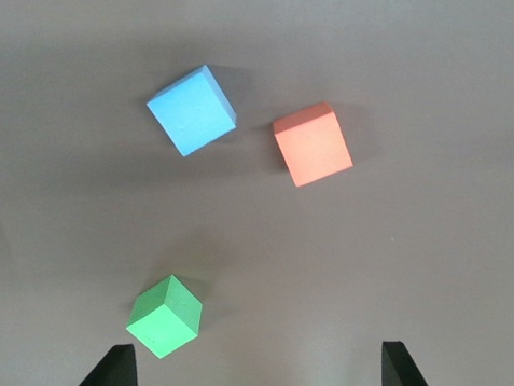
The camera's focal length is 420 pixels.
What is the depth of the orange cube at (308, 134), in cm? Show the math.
Real size ≈ 7.3 cm
Edge pixels: (299, 111), (324, 176)
Size in the image = √((324 - 299)² + (176 - 111)²) = 70 px
Depth = focal length · real size / size in the image = 420 · 7.3 / 70 = 43.8 cm
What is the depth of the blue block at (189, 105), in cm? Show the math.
Real size ≈ 6.3 cm
Edge pixels: (175, 82), (210, 141)
Size in the image = √((210 - 175)² + (141 - 82)²) = 69 px
Depth = focal length · real size / size in the image = 420 · 6.3 / 69 = 38.3 cm
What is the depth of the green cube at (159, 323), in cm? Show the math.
Real size ≈ 8.0 cm
Edge pixels: (141, 341), (191, 294)
Size in the image = √((191 - 141)² + (341 - 294)²) = 69 px
Depth = focal length · real size / size in the image = 420 · 8.0 / 69 = 48.7 cm
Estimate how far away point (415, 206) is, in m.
0.517
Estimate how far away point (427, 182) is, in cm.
50.5
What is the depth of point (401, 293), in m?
0.573
